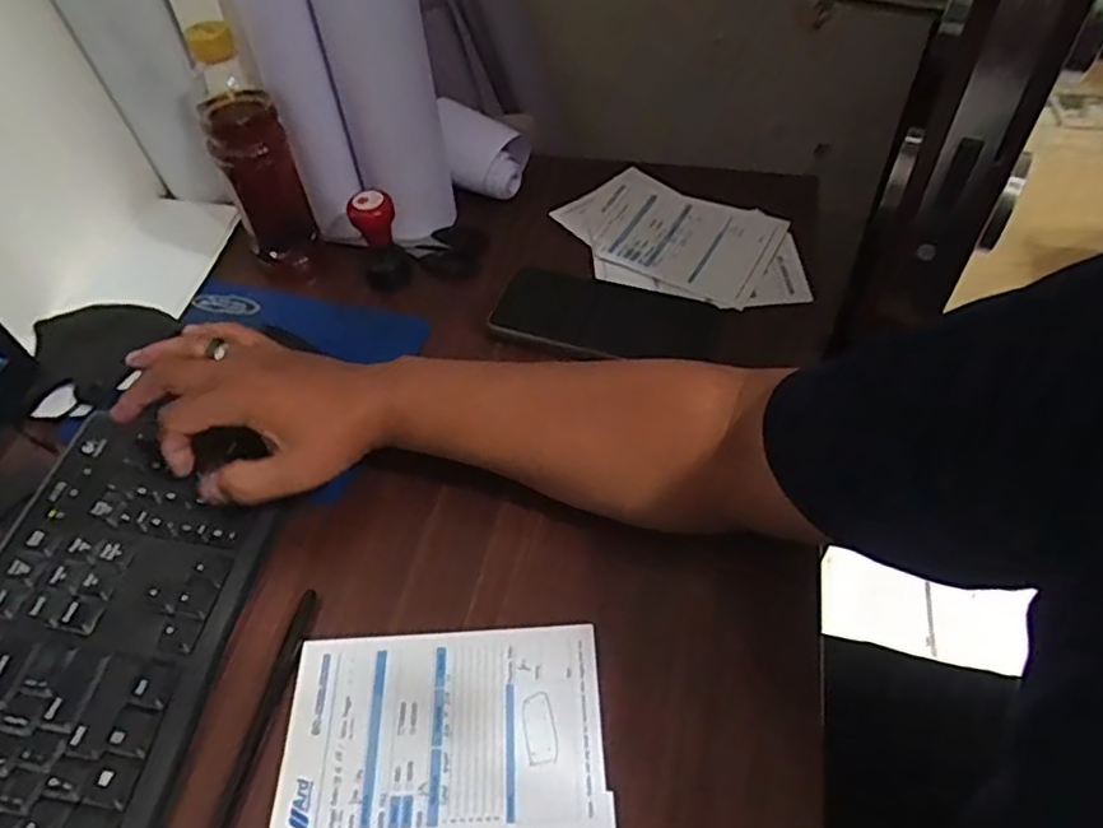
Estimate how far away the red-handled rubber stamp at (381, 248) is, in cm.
58.4
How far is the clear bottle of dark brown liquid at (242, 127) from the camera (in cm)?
57.0
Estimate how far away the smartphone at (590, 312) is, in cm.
56.8
